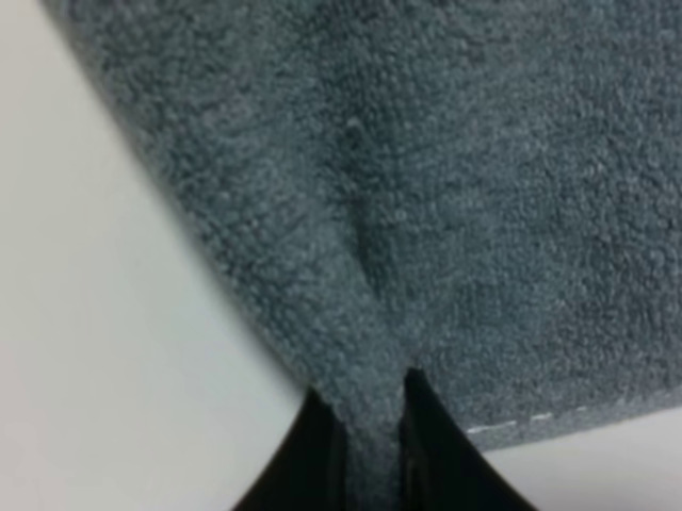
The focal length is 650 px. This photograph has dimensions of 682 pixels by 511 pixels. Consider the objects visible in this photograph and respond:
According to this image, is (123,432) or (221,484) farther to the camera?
(221,484)

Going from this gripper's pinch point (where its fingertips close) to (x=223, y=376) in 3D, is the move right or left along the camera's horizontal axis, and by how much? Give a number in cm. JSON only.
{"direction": "left", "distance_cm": 2.4}

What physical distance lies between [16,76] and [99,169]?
19 millimetres

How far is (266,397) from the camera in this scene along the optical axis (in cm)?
11.6

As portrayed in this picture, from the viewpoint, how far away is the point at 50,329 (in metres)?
0.111

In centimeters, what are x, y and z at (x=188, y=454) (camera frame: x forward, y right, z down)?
(11.8, -2.8, 3.6)

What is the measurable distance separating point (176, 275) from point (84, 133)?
0.027m

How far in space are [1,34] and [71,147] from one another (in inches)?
0.79

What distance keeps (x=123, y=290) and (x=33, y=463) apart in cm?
3.6

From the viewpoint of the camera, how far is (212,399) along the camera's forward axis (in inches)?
4.57

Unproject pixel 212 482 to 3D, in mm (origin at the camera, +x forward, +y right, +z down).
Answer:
(119, -24, 41)

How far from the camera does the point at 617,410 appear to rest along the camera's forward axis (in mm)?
100

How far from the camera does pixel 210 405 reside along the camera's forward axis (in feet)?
0.381

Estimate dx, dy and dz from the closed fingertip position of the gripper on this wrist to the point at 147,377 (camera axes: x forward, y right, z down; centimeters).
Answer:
(-0.6, -3.7, -0.9)

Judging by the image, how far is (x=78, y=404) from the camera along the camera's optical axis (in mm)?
114

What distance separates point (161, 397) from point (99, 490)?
0.028 metres

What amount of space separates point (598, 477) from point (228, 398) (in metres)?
0.062

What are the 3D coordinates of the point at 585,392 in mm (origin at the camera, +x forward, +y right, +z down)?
(111, 41, 23)

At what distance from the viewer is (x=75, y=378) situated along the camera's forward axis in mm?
113

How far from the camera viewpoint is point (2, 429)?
0.374ft

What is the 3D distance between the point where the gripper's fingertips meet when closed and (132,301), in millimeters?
45

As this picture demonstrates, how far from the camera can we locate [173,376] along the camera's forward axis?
11.5 cm
